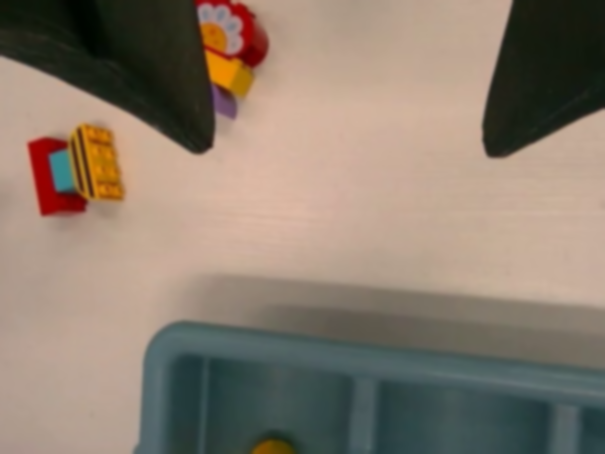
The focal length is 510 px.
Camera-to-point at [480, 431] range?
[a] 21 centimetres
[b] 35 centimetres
b
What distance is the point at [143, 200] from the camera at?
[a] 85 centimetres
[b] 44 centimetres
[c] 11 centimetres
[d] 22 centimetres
b
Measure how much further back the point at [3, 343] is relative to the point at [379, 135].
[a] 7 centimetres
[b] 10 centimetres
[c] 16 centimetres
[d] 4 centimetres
b
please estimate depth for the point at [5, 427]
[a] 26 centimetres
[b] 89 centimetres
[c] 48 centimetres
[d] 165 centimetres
c
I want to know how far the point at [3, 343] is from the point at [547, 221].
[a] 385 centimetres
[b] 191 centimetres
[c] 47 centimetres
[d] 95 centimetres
c
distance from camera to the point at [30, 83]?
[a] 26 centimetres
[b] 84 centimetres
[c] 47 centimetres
c
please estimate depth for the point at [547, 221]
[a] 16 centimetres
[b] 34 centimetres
b
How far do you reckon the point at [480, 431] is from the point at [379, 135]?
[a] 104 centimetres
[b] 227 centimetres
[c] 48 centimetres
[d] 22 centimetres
d
